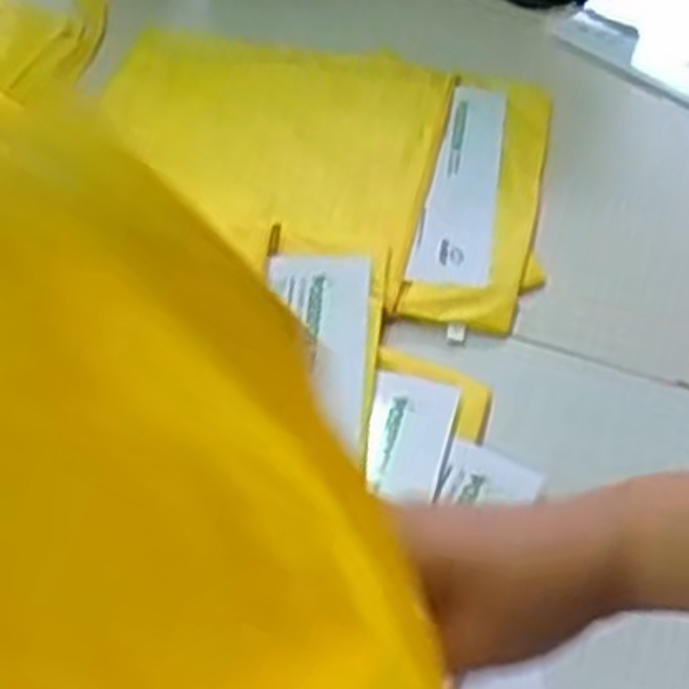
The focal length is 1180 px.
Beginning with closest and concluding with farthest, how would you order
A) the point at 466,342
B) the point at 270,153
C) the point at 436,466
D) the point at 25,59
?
the point at 436,466
the point at 466,342
the point at 270,153
the point at 25,59

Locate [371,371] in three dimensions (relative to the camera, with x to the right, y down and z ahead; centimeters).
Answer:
(1.6, 1.5, 67.3)

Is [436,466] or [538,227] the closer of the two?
[436,466]

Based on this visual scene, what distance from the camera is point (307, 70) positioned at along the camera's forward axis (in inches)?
34.20

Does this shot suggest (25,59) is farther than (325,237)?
Yes

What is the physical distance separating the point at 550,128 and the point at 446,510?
1.592 ft

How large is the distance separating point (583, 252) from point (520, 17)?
0.961 feet

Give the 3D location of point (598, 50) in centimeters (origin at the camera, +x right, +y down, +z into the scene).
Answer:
(20.7, -24.0, 95.6)

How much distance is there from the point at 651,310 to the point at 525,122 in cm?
18.7

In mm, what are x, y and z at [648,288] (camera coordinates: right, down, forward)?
(195, -36, 757)

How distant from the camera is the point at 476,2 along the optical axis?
3.222 feet

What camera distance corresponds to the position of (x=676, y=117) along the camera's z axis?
87.5 centimetres

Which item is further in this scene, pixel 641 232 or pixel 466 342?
pixel 641 232

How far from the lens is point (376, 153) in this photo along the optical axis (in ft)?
2.695

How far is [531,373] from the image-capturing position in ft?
2.331

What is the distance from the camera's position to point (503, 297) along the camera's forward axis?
73.8 centimetres

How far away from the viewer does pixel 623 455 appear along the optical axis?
0.698 m

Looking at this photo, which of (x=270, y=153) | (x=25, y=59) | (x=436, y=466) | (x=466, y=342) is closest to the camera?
(x=436, y=466)

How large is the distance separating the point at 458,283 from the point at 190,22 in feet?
1.367

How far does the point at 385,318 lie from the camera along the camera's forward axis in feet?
2.345

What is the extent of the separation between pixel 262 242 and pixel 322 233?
41mm

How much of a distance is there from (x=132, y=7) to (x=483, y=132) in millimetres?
378

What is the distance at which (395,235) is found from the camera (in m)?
0.765
